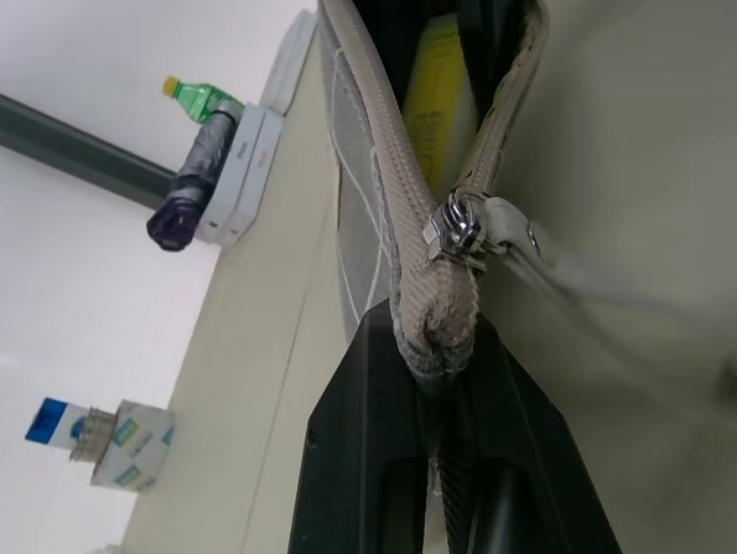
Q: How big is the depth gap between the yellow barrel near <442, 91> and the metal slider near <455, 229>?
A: The depth of the yellow barrel near <442, 91> minus the depth of the metal slider near <455, 229> comes out to 6.3 centimetres.
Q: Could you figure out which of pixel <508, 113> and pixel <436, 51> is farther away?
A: For pixel <508, 113> versus pixel <436, 51>, the deeper object is pixel <436, 51>.
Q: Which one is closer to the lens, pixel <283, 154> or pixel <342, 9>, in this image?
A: Comparing how far pixel <283, 154> and pixel <342, 9> are from the camera, the nearer is pixel <342, 9>.
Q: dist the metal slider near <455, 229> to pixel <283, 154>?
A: Taking depth into account, the metal slider near <455, 229> and pixel <283, 154> are 54.8 centimetres apart.
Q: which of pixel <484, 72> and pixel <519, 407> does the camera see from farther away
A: Between pixel <484, 72> and pixel <519, 407>, the one lying at greater depth is pixel <484, 72>.
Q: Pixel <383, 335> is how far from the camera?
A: The image puts pixel <383, 335> at a depth of 7.5 centimetres.
